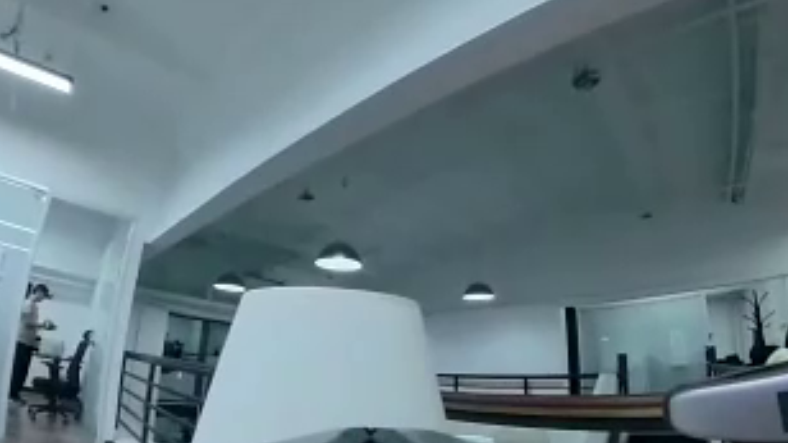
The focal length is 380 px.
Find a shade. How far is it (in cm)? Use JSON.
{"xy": [313, 364], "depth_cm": 20.8}
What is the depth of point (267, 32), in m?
2.854
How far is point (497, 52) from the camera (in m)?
1.291
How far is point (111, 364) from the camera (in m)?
3.335
